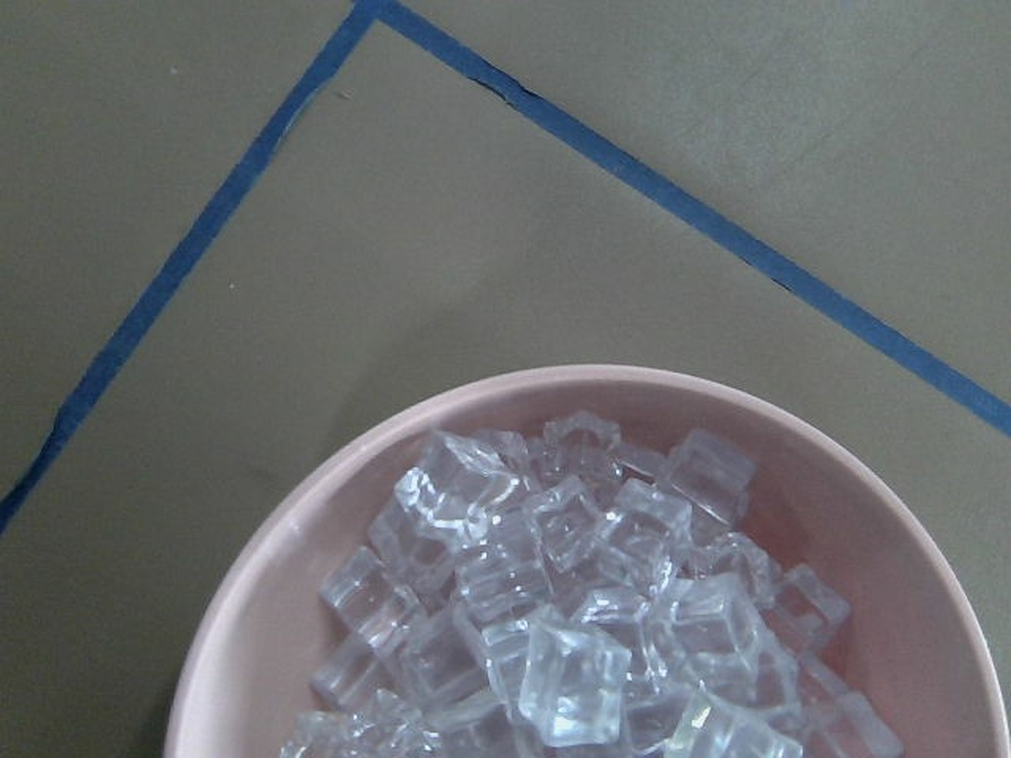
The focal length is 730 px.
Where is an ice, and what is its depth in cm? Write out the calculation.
Position in the image: (376, 607)
Edge pixels: (339, 568), (405, 634)
Span in the image = √((405 - 339)² + (634 - 568)²) = 93 px
Physical span ≈ 2.9 cm
Depth = focal length × physical span / span in the image = 730 × 2.9 / 93 = 22.8 cm
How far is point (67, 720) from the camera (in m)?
0.264
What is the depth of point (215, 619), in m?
0.171
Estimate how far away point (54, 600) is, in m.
0.266
